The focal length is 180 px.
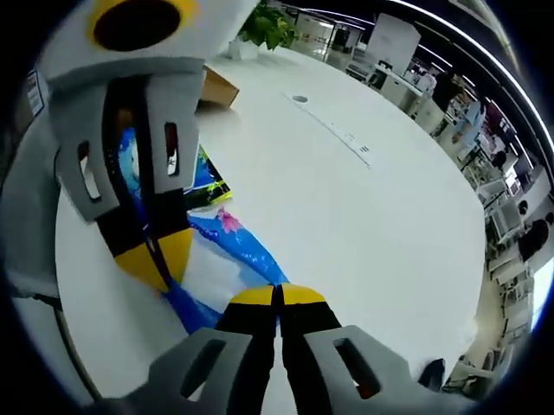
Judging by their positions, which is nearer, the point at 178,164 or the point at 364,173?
the point at 178,164

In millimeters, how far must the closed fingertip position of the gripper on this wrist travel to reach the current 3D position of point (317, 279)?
67

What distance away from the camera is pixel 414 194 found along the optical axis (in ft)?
0.956

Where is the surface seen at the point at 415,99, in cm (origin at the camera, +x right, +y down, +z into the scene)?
(232.2, -175.9, 202.3)

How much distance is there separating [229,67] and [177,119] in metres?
0.637

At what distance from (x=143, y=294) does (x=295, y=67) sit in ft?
2.764

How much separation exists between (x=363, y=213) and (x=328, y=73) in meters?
0.755

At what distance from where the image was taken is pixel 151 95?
5.5 centimetres

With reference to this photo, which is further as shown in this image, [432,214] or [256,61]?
[256,61]

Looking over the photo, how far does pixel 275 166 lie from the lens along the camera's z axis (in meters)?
0.259

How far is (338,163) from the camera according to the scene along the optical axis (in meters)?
0.288

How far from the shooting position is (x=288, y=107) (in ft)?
1.210

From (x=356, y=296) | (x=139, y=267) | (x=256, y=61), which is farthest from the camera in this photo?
(x=256, y=61)

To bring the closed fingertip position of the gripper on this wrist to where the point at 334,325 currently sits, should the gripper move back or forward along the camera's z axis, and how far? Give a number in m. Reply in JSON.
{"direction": "back", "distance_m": 0.068}

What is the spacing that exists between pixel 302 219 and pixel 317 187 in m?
0.059

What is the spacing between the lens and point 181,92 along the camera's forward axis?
0.064m

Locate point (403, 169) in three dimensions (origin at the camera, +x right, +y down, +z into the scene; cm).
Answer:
(28.0, -7.8, 33.1)

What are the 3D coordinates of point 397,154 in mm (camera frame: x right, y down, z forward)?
(289, -120, 360)

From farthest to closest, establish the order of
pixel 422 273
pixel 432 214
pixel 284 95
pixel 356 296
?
pixel 284 95, pixel 432 214, pixel 422 273, pixel 356 296

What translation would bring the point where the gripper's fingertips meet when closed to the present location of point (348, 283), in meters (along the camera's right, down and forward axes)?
(0.069, 0.035, 0.056)

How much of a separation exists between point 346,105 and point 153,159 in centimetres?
53.6

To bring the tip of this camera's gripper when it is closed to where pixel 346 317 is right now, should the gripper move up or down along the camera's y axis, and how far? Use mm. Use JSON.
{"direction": "down", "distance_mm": 69}

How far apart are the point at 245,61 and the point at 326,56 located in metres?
5.282

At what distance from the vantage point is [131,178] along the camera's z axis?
0.156m

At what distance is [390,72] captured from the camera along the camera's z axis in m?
2.133

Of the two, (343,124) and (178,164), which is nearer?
(178,164)

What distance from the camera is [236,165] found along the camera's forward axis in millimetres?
248
